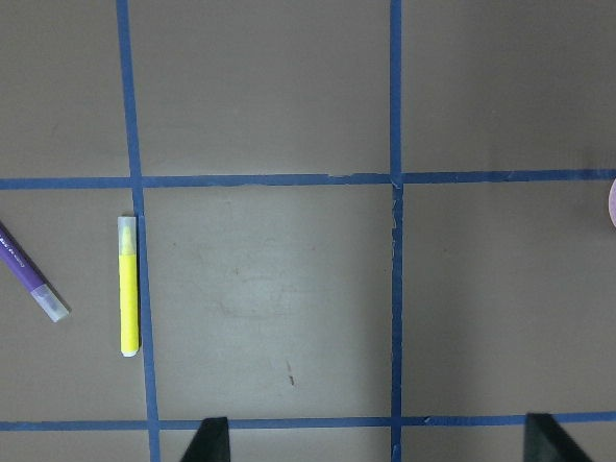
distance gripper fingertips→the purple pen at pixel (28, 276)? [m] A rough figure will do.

approximately 0.42 m

